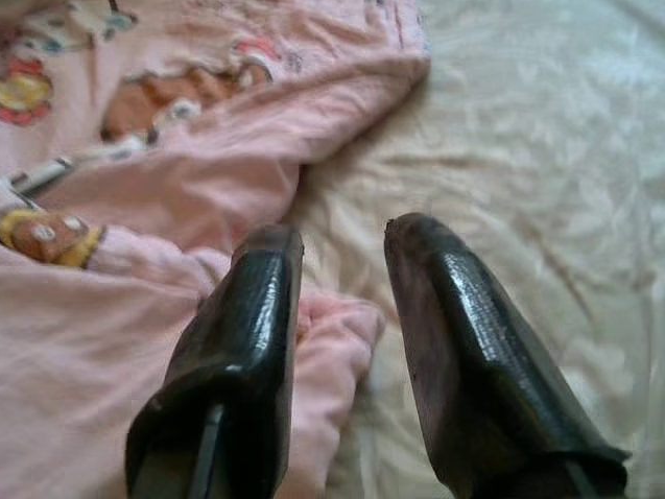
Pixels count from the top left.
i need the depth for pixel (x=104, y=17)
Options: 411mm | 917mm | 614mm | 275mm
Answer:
614mm
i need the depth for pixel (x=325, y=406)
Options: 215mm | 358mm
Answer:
215mm
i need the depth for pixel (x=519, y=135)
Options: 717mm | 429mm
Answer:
429mm
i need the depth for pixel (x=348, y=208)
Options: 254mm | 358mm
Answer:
358mm
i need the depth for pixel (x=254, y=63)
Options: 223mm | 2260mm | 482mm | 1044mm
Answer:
482mm
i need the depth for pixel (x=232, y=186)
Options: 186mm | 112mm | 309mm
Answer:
309mm
